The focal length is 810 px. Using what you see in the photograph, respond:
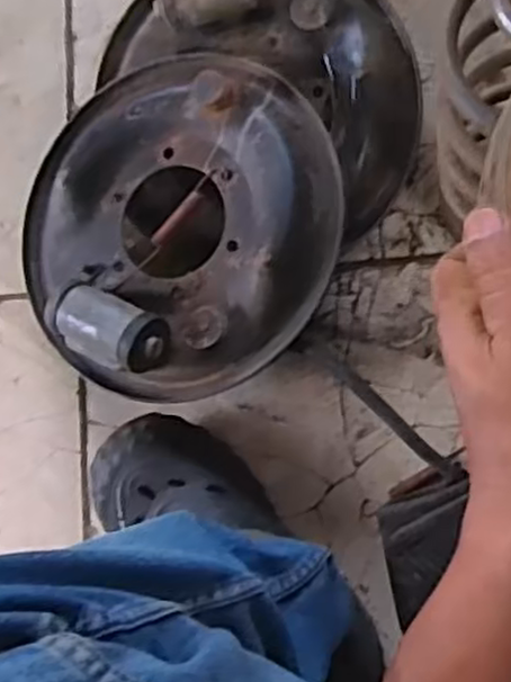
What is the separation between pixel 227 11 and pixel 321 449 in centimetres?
36.2

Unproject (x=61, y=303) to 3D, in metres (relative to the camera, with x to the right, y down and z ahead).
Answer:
(-0.141, -0.029, 0.629)

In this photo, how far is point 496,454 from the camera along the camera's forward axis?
11.01 inches

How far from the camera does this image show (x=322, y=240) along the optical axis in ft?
1.959

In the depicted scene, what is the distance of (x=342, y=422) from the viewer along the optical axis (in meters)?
0.675

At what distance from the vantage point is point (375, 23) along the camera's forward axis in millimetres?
644

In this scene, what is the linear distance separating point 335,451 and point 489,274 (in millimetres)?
407

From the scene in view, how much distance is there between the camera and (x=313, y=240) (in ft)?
1.955

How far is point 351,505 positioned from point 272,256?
0.221m

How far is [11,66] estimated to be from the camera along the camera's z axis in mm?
769

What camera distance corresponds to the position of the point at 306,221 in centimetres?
59.6

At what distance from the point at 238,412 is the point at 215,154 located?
0.215m

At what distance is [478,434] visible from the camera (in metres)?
0.287

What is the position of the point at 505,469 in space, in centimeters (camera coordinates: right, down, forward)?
(8.8, 4.5, 27.7)

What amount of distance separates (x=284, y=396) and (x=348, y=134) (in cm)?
22.3

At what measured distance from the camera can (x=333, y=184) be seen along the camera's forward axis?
60.2cm

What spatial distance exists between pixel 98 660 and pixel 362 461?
0.393 meters

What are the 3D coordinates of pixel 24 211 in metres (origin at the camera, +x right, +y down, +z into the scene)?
(-0.197, -0.114, 0.739)
